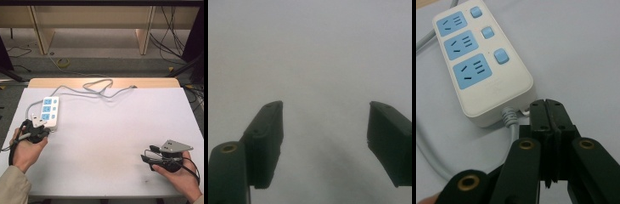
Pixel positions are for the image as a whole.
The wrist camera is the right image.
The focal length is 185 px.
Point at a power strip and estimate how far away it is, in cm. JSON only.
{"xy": [481, 64], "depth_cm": 18.6}
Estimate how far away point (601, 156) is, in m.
0.065
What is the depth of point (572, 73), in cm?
20.1
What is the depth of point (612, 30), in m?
0.222
